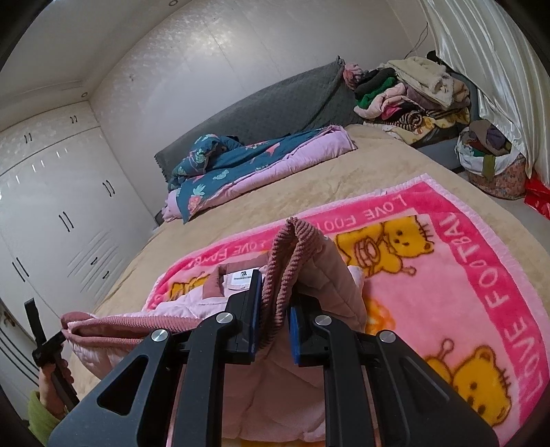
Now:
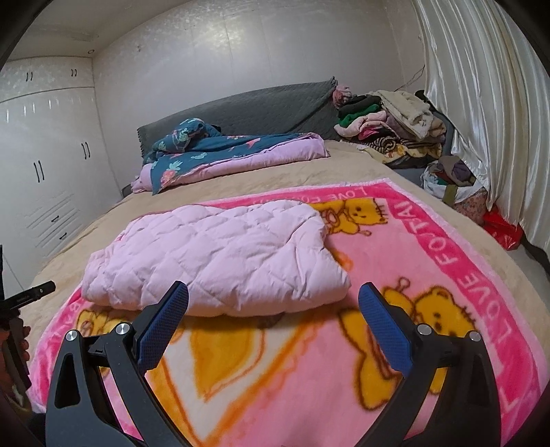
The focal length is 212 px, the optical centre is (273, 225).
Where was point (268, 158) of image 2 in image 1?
[292, 164]
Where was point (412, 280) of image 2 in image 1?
[457, 340]
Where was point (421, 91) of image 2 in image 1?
[432, 52]
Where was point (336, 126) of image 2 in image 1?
[355, 108]
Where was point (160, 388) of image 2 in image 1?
out of view
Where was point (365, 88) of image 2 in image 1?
[373, 61]
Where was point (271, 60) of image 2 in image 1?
[270, 54]
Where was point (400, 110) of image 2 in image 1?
[417, 79]
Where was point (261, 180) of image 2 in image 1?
[289, 194]
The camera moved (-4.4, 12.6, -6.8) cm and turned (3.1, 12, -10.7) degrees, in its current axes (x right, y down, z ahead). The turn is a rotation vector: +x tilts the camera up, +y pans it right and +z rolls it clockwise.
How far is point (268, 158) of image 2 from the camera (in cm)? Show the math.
Same point in image 1: (292, 164)
Lens distortion: small
Without the rotation = (292, 164) rotated by (-3.1, -12, 10.7) degrees = (258, 177)
Shift in y = 177 - 158 = 19 px
Pixels from centre = 177 - 225 = -48 px
Depth = (focal length * move down - pixels from centre * move ahead) / shift = (212 * 12.6 - (-48) * (-6.8)) / 19 = (2671.2 - 326.4) / 19 = 2344.8 / 19 = 123.4 cm
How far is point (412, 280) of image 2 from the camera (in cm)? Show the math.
Same point in image 1: (457, 340)
Lens distortion: too large to triangulate
Depth by eye: about 28.3 cm
